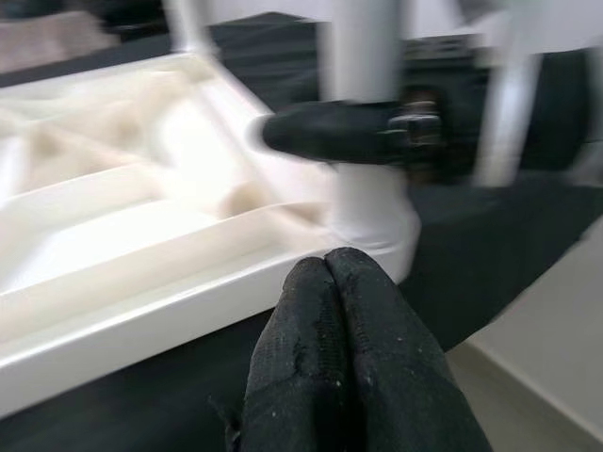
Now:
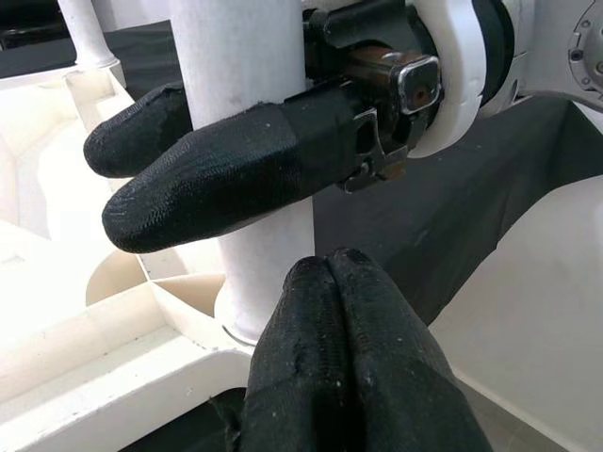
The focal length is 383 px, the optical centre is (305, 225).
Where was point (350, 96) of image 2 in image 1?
moved
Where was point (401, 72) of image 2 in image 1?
moved
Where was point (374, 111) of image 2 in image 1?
moved
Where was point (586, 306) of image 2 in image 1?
out of view
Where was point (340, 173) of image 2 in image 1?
moved
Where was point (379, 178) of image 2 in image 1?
moved
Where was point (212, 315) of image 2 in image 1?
hidden
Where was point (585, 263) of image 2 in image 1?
out of view
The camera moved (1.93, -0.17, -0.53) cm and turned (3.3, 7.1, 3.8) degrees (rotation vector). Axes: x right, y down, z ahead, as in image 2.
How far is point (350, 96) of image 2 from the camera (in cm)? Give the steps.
In image 1: it moved, so can't triangulate
Depth by eye ≈ 10.1 cm
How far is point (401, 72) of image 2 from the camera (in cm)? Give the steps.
In image 1: it moved, so can't triangulate
Depth by eye ≈ 9.3 cm
